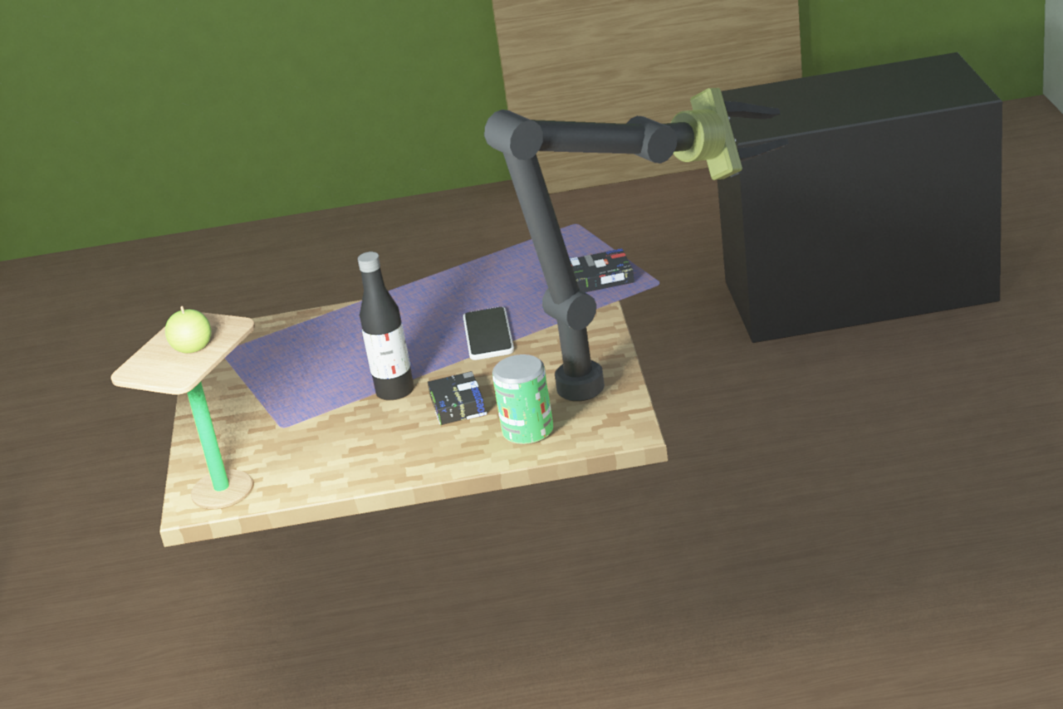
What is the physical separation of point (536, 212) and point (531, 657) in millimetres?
1365

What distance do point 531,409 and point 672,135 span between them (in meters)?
0.43

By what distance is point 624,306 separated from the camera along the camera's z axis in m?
4.63

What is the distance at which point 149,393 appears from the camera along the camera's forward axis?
14.967ft

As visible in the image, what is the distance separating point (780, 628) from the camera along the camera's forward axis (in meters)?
3.45

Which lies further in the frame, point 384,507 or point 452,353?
point 452,353

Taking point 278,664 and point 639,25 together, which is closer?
point 278,664

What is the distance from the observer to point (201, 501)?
7.980 feet

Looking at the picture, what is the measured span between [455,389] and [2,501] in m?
2.05

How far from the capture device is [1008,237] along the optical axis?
468.4 cm

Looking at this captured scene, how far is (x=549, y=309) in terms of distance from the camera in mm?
2489

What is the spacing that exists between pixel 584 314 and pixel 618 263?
37.6 centimetres

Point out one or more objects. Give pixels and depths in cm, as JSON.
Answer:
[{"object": "box", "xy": [456, 398], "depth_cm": 254.0}]

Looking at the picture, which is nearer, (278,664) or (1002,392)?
(278,664)

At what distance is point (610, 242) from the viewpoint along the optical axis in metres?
4.96

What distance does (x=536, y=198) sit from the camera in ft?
7.74

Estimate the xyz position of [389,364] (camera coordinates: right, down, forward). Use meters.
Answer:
(-0.213, 0.014, 2.577)

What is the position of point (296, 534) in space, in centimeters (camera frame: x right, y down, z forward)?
(-53.5, 41.0, 393.7)
